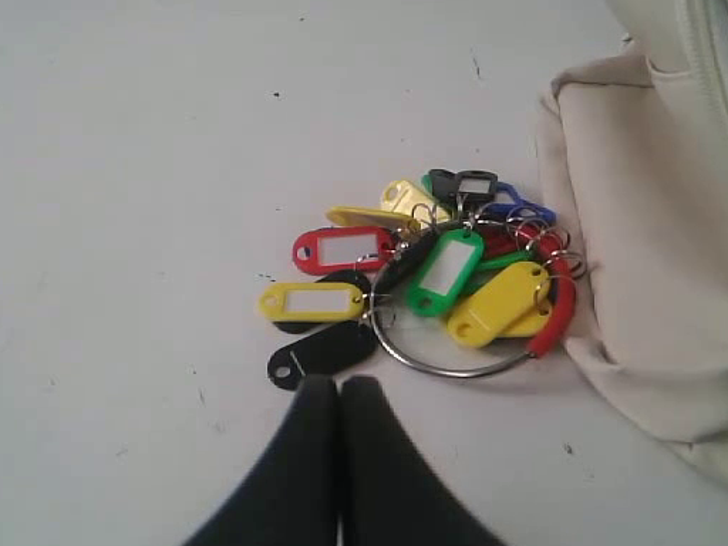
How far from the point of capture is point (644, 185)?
0.297 metres

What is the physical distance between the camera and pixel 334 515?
87 mm

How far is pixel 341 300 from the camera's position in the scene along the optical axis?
11.60 inches

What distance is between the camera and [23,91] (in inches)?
16.63

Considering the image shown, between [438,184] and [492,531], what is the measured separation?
16.1 cm

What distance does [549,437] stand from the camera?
26.0 cm

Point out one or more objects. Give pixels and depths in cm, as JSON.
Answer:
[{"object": "key tags", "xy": [425, 279], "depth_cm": 29.8}]

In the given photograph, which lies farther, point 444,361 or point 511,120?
point 511,120

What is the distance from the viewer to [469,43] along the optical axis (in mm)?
460

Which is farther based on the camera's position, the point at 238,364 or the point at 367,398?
the point at 238,364

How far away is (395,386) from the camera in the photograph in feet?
0.900

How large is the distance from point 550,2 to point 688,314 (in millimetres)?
322

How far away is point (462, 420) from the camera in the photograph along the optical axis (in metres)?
0.264

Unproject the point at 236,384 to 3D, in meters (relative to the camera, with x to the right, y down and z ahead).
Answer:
(-0.050, 0.043, 0.273)

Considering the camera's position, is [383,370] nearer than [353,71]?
Yes

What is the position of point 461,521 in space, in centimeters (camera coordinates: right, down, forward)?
(1.0, 2.7, 7.8)

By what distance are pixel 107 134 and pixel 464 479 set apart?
275mm
